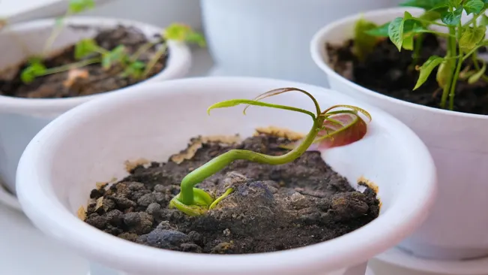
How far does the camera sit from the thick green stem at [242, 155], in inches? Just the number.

11.5

